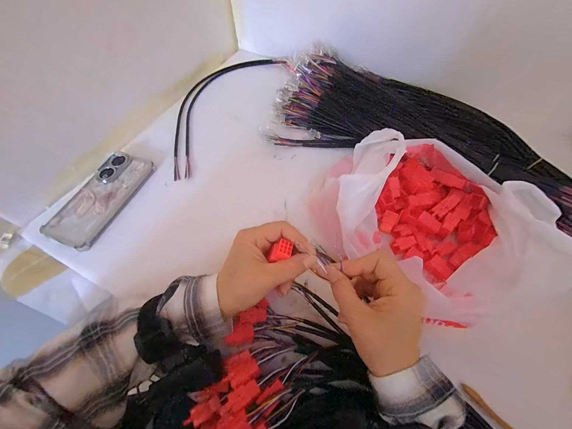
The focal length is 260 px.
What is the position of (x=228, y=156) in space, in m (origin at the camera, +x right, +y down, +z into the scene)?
(-0.097, -0.099, 0.436)

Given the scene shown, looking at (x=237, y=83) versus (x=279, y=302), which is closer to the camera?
(x=279, y=302)

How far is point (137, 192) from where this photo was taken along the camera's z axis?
1.294 ft

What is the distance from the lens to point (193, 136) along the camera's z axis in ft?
1.512

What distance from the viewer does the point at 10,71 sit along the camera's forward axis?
257mm

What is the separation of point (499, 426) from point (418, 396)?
14.6 cm

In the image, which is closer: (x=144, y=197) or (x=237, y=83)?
(x=144, y=197)

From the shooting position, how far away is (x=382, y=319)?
21.4 cm

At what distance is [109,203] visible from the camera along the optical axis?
37.6 centimetres

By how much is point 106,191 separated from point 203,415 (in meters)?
0.327

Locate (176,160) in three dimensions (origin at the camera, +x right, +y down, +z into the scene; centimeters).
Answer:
(-18.3, -9.0, 43.0)

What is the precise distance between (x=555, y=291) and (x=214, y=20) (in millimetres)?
689

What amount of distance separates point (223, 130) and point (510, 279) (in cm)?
45.6

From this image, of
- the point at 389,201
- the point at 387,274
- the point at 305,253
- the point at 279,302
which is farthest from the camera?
the point at 389,201

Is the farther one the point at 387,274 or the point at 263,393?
the point at 263,393

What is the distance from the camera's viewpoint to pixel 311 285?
1.113 ft

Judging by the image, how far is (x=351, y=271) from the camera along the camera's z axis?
0.779ft

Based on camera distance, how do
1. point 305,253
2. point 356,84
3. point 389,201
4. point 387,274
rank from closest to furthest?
point 387,274 < point 305,253 < point 389,201 < point 356,84

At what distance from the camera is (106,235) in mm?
359

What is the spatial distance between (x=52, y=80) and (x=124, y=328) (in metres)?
0.309

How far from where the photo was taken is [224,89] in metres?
0.521

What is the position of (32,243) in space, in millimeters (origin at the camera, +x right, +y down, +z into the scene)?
(-349, 39, 354)

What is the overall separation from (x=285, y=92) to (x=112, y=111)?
293 mm
